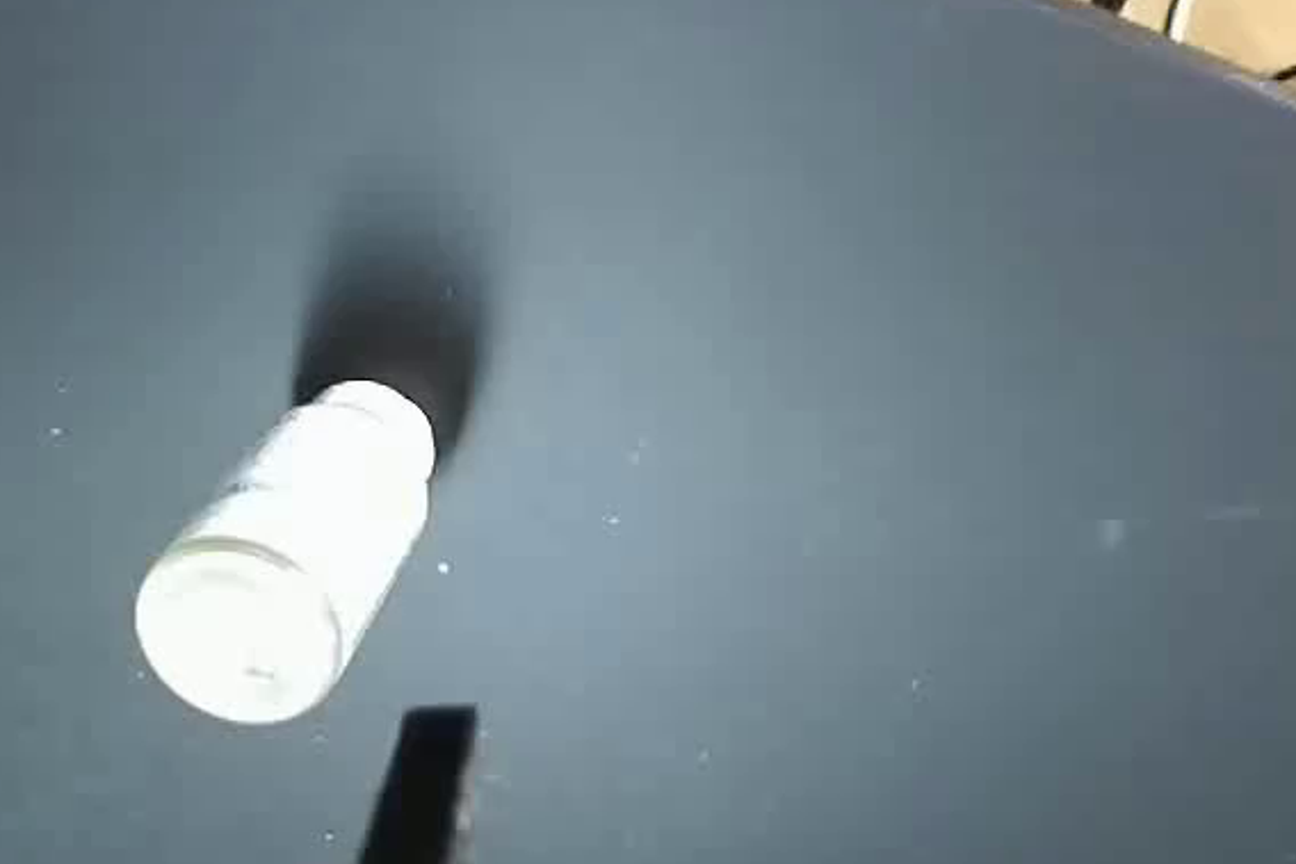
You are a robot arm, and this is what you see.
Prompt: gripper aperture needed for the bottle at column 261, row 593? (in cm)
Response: Around 4.7cm across.

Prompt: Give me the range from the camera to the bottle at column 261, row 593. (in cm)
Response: Roughly 38.5cm.

